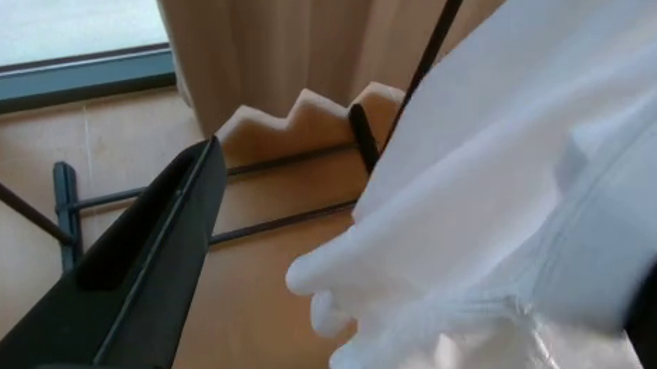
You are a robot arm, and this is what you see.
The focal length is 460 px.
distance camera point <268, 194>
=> Around 125.4cm.
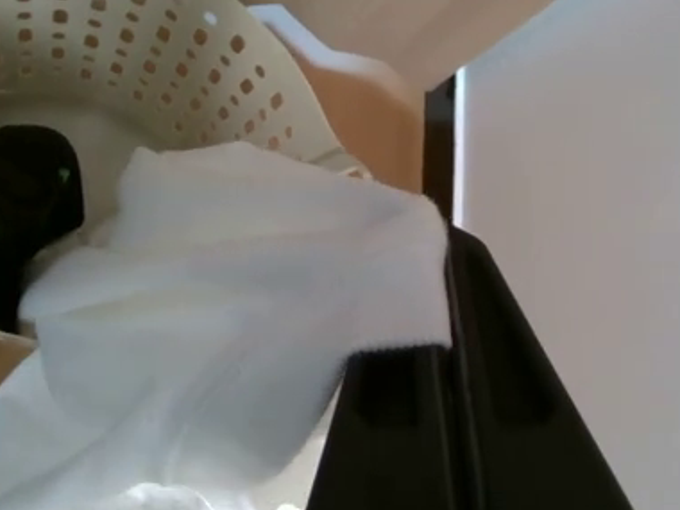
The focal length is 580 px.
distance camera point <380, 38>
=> Around 100.5cm.
